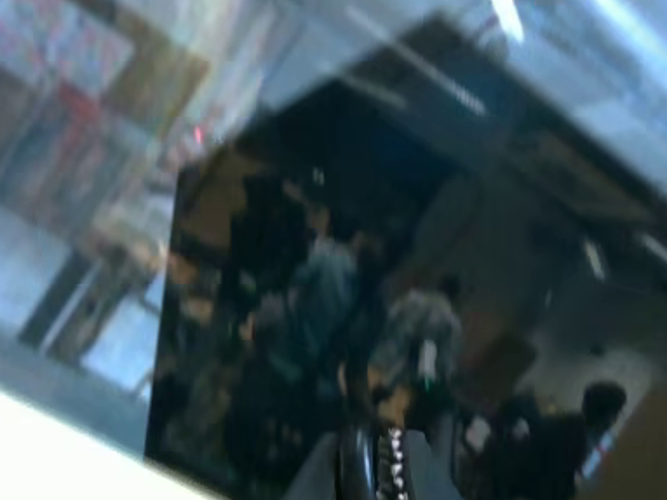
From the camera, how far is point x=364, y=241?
Depth: 501 millimeters.
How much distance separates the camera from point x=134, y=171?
Close to 471 millimeters.
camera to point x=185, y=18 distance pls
Maybe 455 millimeters.
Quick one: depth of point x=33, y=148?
Around 459 millimeters.
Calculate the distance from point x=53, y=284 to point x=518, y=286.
approx 406 millimeters
